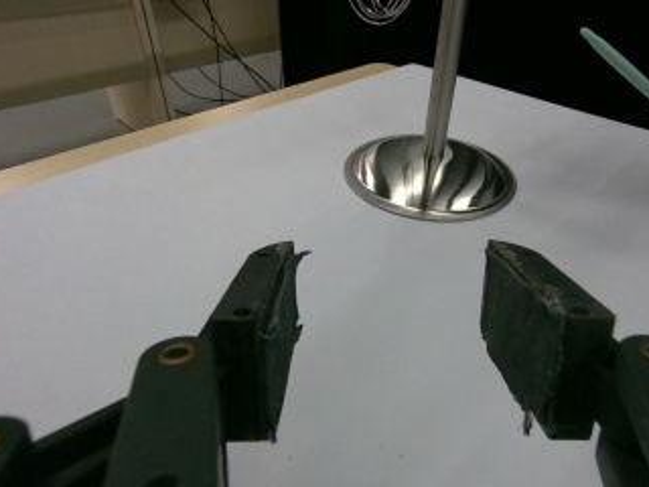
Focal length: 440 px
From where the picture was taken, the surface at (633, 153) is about 40.9 cm away.
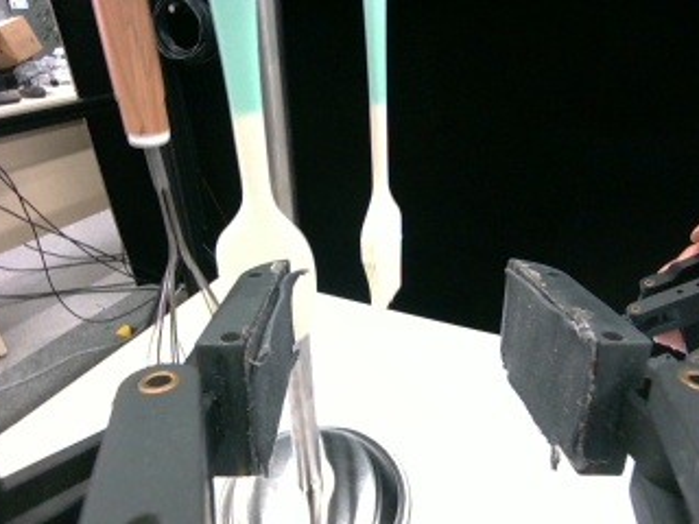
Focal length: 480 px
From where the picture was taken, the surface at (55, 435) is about 43.5 cm away.
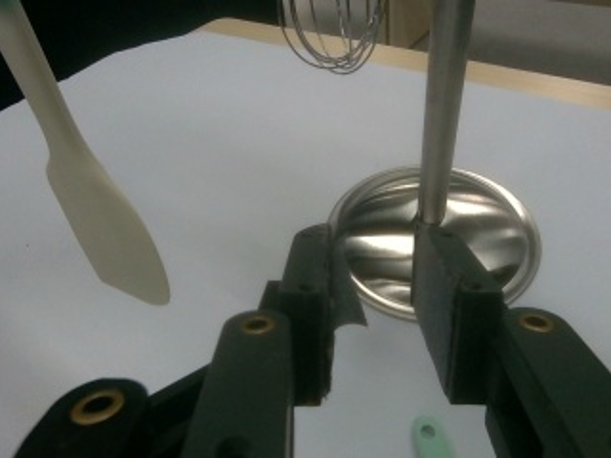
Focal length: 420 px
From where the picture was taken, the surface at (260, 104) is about 44.6 cm away.
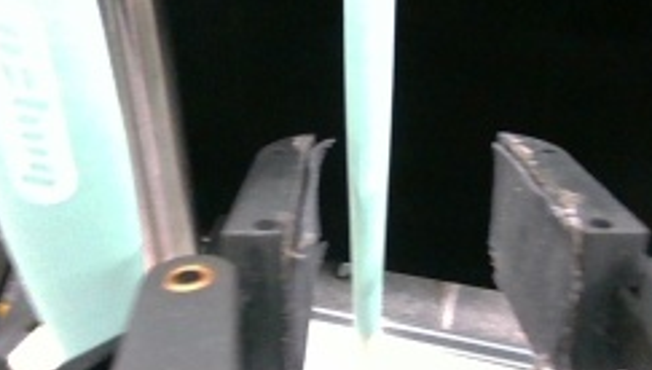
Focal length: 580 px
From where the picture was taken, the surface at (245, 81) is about 117.5 cm away.
